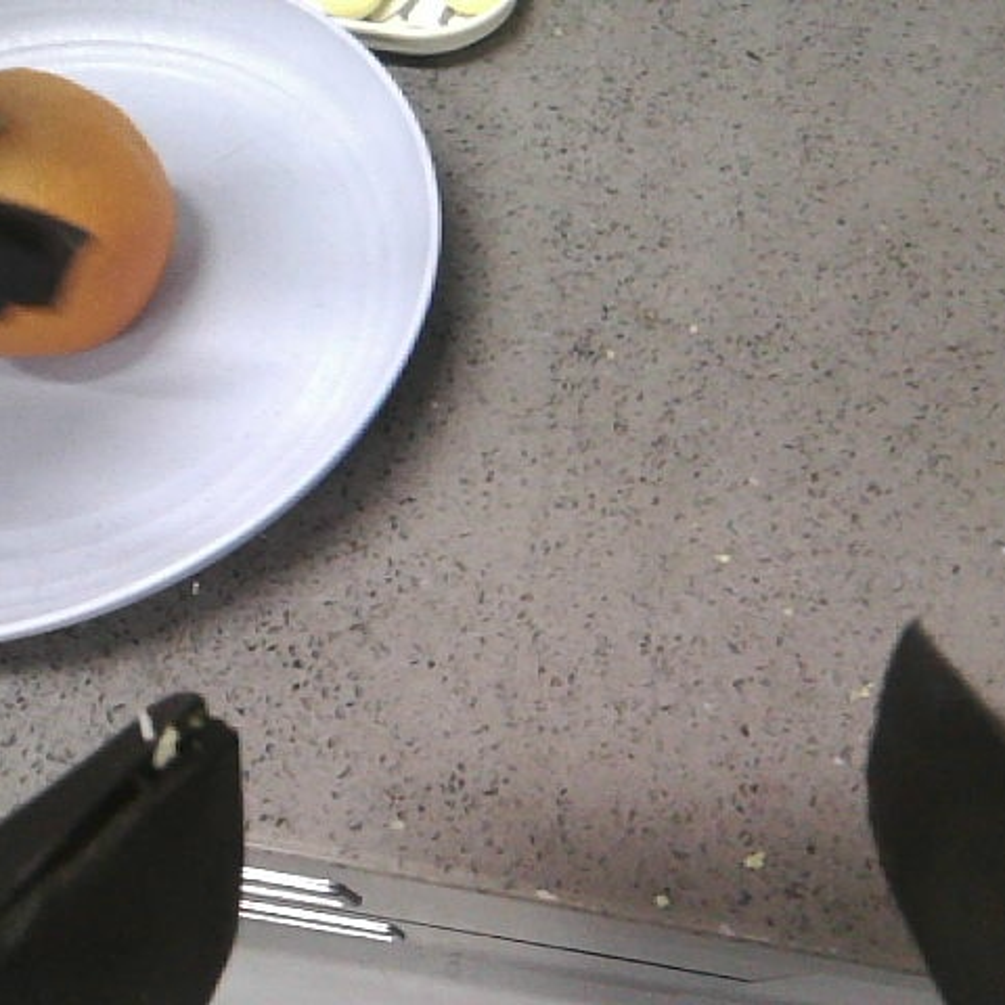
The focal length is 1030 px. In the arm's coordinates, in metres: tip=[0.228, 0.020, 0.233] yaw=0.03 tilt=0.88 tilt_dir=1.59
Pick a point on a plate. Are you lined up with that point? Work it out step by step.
Plate: pixel (42, 493)
Where the gripper would land if lowered straight down: (554, 912)
Offset right in the picture ≈ -0.129 m
Offset up in the picture ≈ 0.101 m
Picture right, in the arm's axes = (cos(yaw), sin(yaw)) = (cos(0.03), sin(0.03)) = (1.000, 0.030)
Picture up, in the arm's axes = (-sin(yaw), cos(yaw)) = (-0.030, 1.000)
Move = offset right × picture right + offset up × picture up = -0.129 × (1.000, 0.030) + 0.101 × (-0.030, 1.000) = (-0.132, 0.097) m
Target = tip + move = (0.228, 0.020) + (-0.132, 0.097) = (0.096, 0.117) m
Length of the move = √((-0.132)² + 0.097²) = 0.164 m
Lined up (within 0.02 m)? 0.164 ≥ 0.02, so no
